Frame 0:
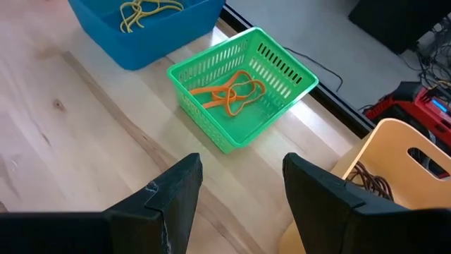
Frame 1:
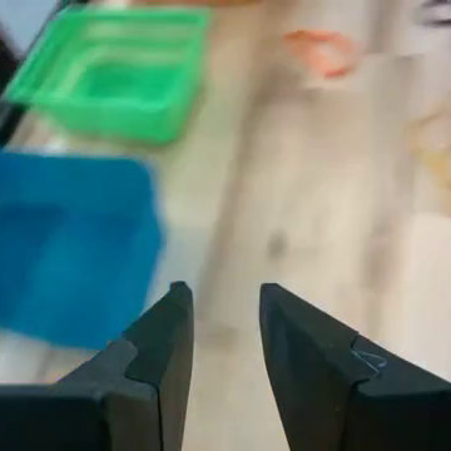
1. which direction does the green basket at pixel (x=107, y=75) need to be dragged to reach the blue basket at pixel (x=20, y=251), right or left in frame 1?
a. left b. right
a. left
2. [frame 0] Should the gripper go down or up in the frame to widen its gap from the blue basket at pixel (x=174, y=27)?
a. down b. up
a. down
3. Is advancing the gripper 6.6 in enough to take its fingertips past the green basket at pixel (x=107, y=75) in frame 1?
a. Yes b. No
b. No
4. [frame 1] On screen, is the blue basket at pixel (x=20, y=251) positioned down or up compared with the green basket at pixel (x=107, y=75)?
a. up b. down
b. down
